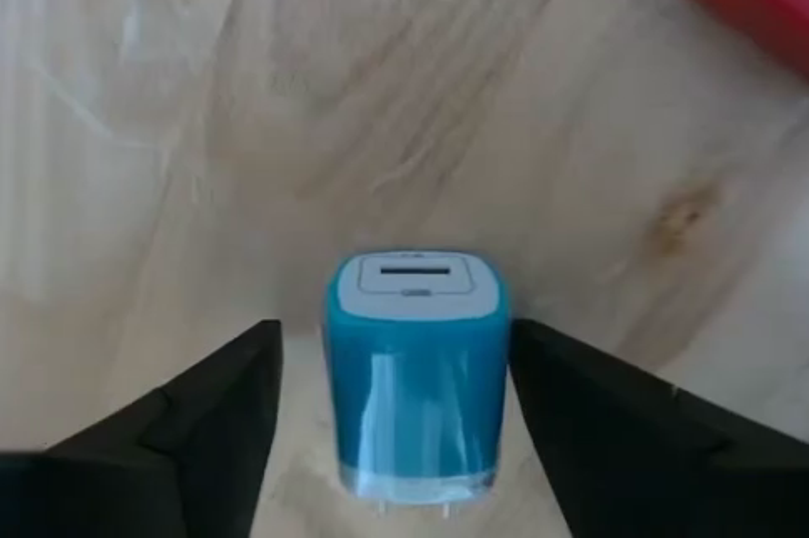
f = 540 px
* **the blue charger block at (420, 375) distance from fingertips:** 1.1 inches.
